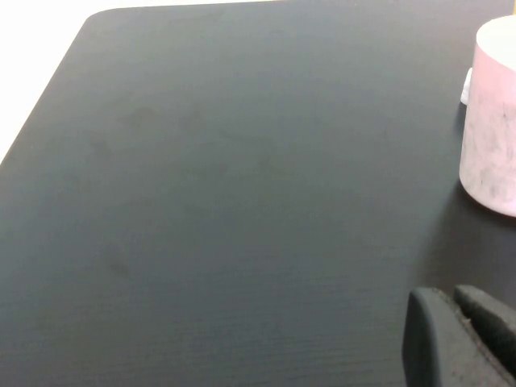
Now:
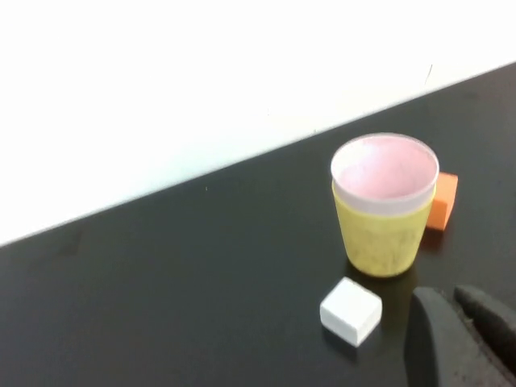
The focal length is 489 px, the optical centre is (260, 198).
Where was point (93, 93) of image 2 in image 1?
out of view
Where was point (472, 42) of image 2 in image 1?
out of view
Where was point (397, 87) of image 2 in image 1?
out of view
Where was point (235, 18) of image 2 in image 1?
out of view
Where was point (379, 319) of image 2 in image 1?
out of view
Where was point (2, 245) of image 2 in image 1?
[150, 5]
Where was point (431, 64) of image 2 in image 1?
out of view
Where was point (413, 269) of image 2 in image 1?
out of view
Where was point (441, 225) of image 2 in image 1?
out of view
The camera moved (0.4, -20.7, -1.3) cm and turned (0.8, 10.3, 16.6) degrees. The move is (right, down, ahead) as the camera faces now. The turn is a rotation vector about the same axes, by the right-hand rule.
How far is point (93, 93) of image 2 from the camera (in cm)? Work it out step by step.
In image 1: out of view, so can't triangulate
Depth ≈ 48.1 cm
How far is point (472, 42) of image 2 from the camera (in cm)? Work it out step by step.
In image 1: out of view, so can't triangulate
Depth ≈ 63.7 cm
